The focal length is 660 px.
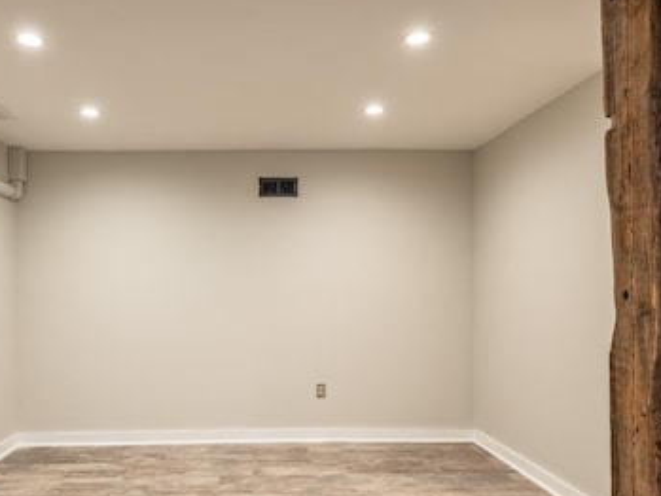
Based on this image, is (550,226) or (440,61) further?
(550,226)

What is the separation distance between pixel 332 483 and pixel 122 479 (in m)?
1.39

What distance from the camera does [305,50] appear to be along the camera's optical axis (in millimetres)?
3153

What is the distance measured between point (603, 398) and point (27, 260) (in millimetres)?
4281

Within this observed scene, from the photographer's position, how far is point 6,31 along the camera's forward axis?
2801 mm

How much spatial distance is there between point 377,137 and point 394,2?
7.85 ft

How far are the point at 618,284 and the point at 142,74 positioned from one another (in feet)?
8.27

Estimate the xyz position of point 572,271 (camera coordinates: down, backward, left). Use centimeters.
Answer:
(14, -395, -139)

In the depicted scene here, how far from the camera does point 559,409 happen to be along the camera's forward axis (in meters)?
4.13

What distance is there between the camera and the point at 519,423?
469cm

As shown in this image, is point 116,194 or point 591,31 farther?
point 116,194

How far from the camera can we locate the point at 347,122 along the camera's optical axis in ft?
15.1

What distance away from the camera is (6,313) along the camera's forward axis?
4951mm

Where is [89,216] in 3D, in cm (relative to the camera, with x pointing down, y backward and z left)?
(-25, -526, 196)

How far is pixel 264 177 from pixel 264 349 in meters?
1.42

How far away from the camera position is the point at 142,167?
5330 mm

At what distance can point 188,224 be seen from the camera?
536 centimetres

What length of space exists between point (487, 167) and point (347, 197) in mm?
1120

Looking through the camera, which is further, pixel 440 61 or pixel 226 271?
pixel 226 271

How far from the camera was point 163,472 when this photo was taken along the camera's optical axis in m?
4.42

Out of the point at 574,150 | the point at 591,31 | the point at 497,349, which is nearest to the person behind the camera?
the point at 591,31

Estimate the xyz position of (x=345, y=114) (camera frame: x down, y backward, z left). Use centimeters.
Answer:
(-87, -439, -9)

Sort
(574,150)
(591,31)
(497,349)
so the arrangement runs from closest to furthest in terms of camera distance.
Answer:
(591,31) < (574,150) < (497,349)
